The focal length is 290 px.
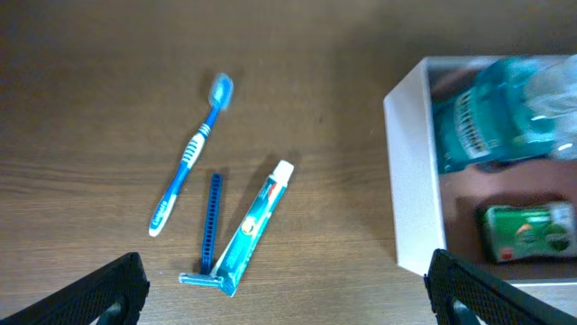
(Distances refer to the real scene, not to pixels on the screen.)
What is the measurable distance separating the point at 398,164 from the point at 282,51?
0.188m

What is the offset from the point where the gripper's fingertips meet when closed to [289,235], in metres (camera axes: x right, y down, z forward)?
(0.002, 0.044, 0.219)

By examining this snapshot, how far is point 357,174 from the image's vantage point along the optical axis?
0.329m

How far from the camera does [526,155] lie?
0.223m

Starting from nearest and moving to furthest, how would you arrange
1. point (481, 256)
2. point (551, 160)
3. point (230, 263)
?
point (230, 263)
point (481, 256)
point (551, 160)

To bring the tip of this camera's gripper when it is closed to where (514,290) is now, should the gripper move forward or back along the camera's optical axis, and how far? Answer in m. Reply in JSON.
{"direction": "back", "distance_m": 0.029}

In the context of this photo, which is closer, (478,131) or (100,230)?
(478,131)

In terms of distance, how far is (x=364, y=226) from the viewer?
12.57 inches

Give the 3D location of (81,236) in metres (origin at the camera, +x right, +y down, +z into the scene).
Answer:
(-0.219, 0.078, 0.305)

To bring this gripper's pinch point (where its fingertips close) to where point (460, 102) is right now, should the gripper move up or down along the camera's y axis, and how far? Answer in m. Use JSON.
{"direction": "up", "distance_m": 0.086}

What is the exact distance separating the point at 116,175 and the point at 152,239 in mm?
81

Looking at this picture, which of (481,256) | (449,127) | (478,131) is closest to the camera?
(478,131)

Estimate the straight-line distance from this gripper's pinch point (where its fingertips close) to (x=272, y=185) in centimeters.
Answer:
20.7

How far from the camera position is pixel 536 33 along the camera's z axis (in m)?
0.369

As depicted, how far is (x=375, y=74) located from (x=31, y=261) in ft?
1.403

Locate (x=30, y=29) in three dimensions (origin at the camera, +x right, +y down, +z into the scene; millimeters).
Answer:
(-307, -158, 344)

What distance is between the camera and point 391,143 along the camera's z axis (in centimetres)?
32.8

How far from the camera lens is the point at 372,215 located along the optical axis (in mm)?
322

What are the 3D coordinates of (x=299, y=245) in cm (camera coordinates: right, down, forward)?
(1.1, 8.8, 31.3)

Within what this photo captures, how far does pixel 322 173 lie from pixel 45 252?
30.3 centimetres

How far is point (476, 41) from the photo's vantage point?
0.364 meters

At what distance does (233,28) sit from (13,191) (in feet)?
0.991

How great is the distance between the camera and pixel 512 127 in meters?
0.208

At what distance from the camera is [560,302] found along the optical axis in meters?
0.313

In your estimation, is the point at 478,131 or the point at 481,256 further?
the point at 481,256

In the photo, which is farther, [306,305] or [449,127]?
[306,305]

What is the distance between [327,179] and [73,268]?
0.927 feet
